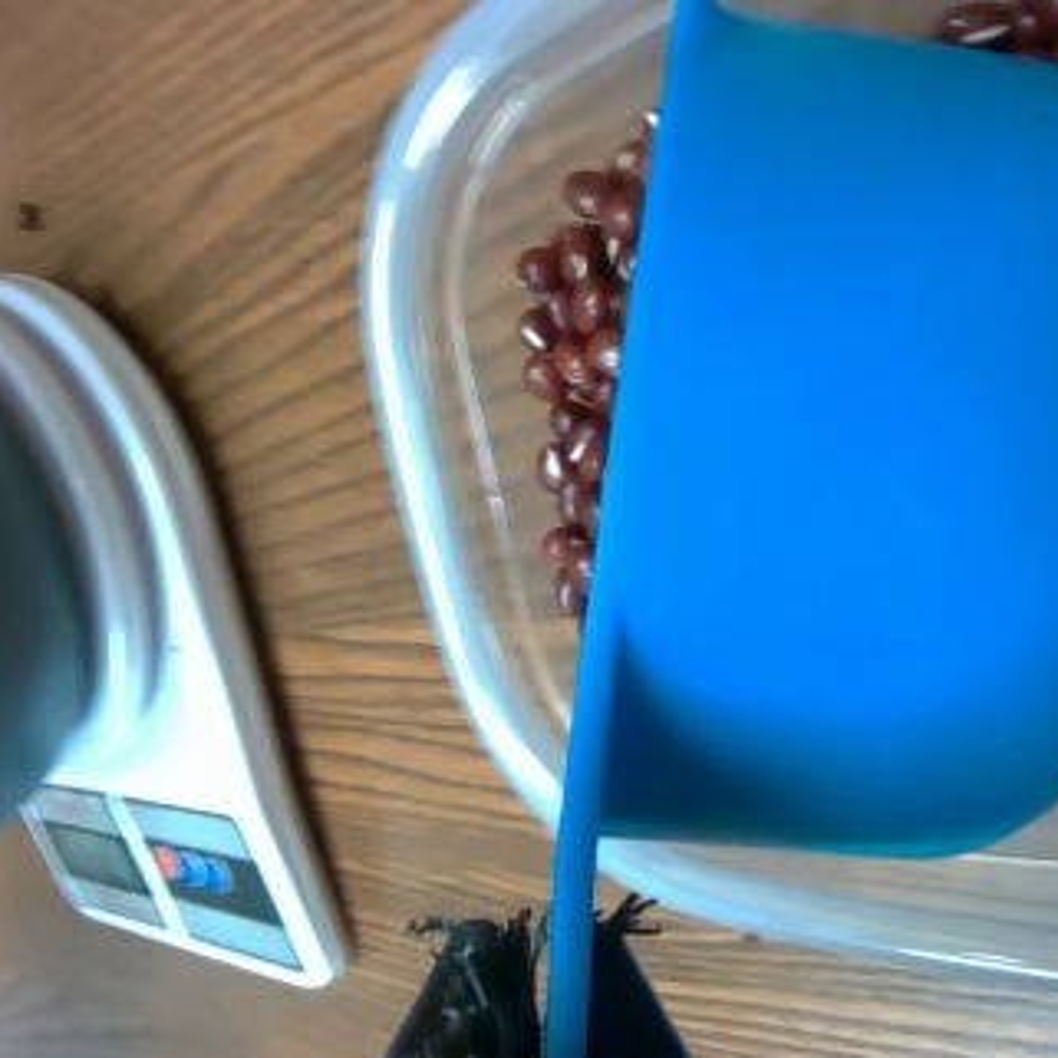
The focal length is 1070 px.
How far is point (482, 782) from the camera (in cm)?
26.4
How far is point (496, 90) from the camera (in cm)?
11.9
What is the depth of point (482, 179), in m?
0.130
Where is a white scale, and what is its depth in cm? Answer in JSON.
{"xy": [166, 825], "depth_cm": 32.7}
